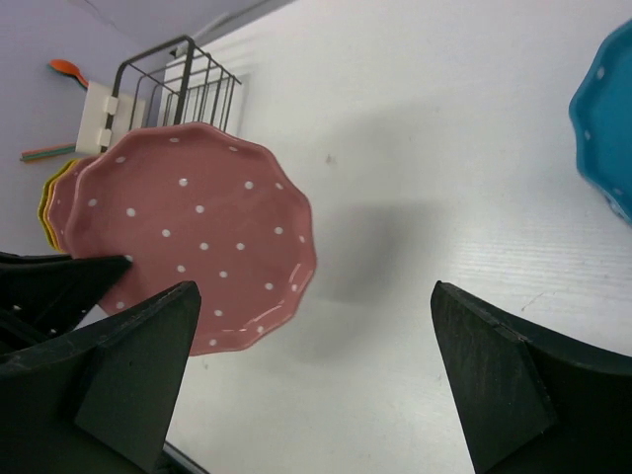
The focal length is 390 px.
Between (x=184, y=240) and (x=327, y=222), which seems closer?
(x=184, y=240)

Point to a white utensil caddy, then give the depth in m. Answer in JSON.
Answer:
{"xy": [99, 114], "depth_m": 0.677}

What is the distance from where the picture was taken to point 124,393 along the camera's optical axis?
0.307 feet

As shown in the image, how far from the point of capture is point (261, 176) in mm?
304

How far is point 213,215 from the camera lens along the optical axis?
0.315m

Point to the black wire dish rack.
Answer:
(183,69)

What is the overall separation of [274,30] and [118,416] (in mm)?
620

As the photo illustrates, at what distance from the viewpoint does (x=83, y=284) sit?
0.299m

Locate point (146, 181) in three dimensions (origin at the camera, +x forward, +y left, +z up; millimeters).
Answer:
(304, 130, 43)

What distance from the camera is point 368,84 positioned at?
0.459m

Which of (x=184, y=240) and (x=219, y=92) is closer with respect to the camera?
(x=184, y=240)

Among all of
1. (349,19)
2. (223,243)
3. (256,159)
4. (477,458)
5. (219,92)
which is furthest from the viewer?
(219,92)

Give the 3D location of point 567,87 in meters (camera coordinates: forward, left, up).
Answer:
(0.322, -0.213, 0.124)

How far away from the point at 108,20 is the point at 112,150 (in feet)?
2.101

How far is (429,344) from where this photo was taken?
1.199 feet

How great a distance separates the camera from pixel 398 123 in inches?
16.72

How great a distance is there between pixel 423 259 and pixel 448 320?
0.863 ft

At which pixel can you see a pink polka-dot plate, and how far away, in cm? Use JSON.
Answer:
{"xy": [197, 232], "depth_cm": 31.8}

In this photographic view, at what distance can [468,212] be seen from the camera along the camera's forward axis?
1.182 feet

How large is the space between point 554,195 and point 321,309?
10.35 inches
